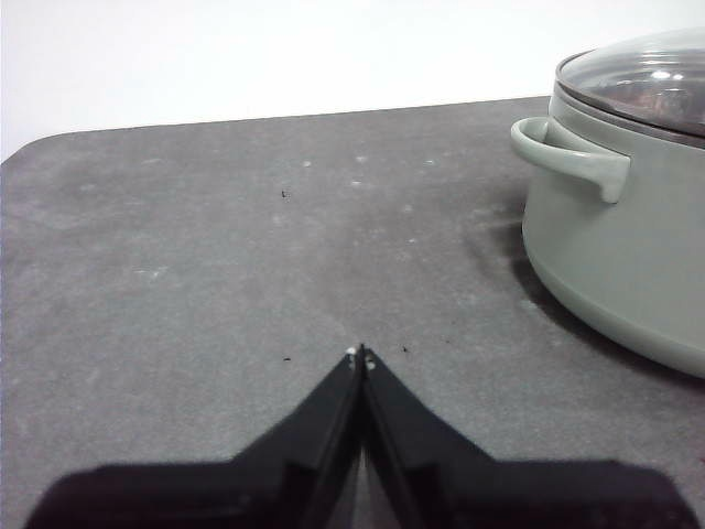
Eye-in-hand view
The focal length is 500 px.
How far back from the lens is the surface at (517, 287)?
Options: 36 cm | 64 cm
36 cm
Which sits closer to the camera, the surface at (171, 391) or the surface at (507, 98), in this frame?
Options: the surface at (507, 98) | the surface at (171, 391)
the surface at (171, 391)
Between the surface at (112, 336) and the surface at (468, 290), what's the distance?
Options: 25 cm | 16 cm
25 cm
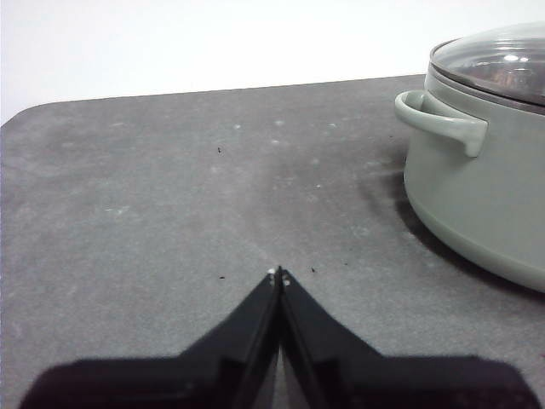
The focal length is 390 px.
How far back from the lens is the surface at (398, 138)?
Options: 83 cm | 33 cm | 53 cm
53 cm
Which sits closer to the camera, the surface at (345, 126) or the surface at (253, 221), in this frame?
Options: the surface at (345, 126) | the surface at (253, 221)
the surface at (253, 221)
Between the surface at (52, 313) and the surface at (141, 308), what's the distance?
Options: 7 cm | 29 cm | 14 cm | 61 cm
7 cm
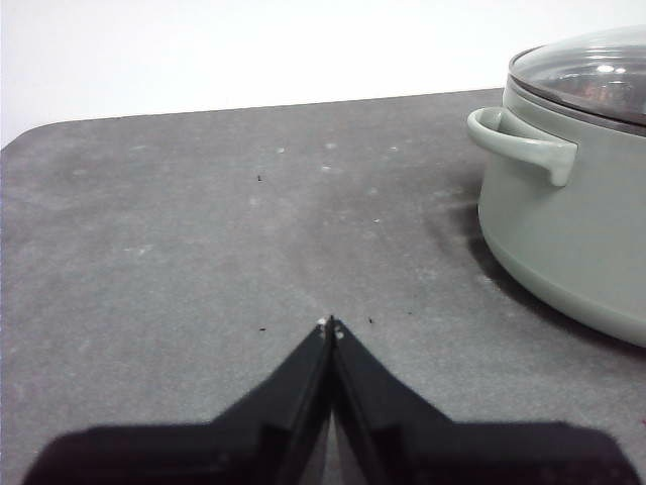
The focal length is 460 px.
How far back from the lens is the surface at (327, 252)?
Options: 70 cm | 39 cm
39 cm
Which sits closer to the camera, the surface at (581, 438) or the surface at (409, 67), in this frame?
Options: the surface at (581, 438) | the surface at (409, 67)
the surface at (581, 438)
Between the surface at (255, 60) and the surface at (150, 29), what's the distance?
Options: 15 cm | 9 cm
15 cm
